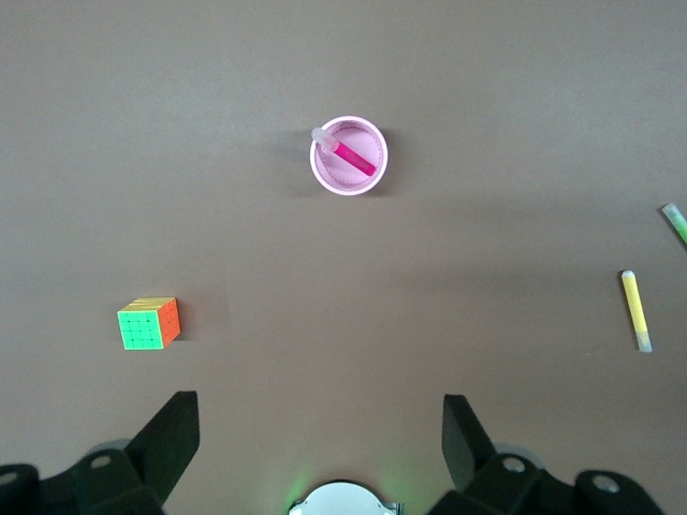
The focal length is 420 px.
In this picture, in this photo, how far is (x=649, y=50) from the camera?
1.713 feet

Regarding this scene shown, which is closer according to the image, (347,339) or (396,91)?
(396,91)

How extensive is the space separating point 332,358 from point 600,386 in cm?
41.9

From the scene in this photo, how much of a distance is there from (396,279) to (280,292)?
17.4 centimetres

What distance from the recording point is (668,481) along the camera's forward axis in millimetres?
674

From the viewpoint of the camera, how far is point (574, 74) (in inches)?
20.99

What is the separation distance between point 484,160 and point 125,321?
1.804 ft

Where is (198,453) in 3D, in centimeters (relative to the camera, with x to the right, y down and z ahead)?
(-25.4, 32.8, 70.8)

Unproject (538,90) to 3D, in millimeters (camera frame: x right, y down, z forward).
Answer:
(251, -224, 540)

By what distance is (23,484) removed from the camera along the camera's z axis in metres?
0.096

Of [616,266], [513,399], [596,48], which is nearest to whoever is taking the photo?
[596,48]

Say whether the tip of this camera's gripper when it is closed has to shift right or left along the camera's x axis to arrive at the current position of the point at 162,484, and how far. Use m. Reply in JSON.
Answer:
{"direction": "left", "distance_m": 0.046}

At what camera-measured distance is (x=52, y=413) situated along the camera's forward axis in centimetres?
70.2

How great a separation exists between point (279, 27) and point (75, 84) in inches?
11.54

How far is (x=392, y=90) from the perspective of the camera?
0.549m

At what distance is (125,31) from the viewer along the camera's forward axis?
547 mm

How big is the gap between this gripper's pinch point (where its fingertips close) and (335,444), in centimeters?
57.8

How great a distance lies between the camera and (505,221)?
1.921ft

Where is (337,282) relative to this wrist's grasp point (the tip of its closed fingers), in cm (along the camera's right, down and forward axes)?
(-0.3, -3.2, 45.5)

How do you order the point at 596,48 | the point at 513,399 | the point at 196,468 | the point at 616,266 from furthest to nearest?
the point at 196,468
the point at 513,399
the point at 616,266
the point at 596,48

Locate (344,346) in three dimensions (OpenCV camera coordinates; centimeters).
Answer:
(-0.4, 13.0, 64.4)

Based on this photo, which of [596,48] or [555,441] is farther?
[555,441]

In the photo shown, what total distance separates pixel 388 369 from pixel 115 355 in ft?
1.442

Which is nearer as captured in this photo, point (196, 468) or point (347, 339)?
point (347, 339)

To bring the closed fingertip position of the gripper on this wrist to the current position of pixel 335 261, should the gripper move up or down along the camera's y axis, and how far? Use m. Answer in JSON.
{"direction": "up", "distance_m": 0.063}

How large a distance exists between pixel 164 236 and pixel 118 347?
0.206 meters

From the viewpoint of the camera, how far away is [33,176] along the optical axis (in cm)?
60.1
